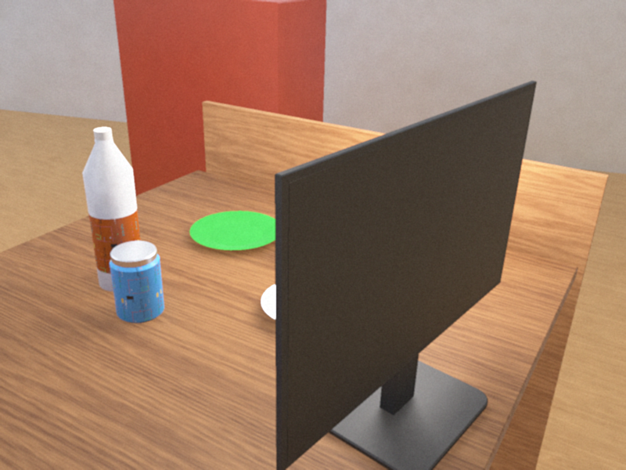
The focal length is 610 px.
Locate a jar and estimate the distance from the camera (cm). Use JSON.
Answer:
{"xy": [137, 281], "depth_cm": 104.7}

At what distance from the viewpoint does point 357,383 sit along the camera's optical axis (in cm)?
73.3

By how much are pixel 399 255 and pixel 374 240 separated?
7.0 centimetres

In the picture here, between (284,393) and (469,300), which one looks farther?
(469,300)

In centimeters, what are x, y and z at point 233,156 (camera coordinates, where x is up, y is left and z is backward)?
(23.2, 23.4, -178.9)

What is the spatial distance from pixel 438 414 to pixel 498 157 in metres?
0.381

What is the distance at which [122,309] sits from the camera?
1.075 m

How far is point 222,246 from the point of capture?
1346mm

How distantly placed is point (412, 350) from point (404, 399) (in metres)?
0.098

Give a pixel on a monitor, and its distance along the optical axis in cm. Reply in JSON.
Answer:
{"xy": [390, 280], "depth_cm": 72.0}

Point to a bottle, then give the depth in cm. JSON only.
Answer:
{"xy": [109, 202], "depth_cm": 110.4}

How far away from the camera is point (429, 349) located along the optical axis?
1038mm

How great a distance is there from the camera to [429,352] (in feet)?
3.380

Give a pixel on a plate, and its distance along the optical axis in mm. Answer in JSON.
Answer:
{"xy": [234, 230], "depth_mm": 1436}

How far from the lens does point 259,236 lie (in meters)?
1.413

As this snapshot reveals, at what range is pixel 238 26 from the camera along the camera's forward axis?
2.144 m

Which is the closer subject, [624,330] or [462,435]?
[462,435]

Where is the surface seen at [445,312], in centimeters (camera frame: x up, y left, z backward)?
(-11.2, -19.3, -88.6)

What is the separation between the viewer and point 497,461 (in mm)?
1686

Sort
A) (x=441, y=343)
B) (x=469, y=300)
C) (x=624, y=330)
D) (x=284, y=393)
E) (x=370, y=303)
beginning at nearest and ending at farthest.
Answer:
(x=284, y=393)
(x=370, y=303)
(x=469, y=300)
(x=441, y=343)
(x=624, y=330)

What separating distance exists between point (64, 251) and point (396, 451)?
0.871 meters
